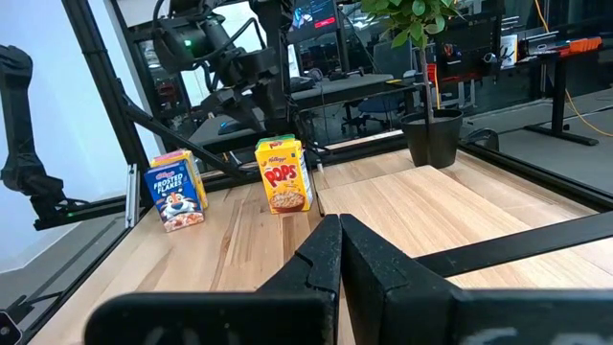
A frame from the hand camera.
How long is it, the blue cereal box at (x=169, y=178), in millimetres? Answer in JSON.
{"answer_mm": 122}
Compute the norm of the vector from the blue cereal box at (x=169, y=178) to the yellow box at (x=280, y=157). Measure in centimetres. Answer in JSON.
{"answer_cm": 21.4}
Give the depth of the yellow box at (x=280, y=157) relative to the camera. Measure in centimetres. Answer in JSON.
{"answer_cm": 52.8}
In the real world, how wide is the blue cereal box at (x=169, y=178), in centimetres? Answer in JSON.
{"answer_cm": 7.6}
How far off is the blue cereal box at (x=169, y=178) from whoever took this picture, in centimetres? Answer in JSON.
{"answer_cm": 56.7}
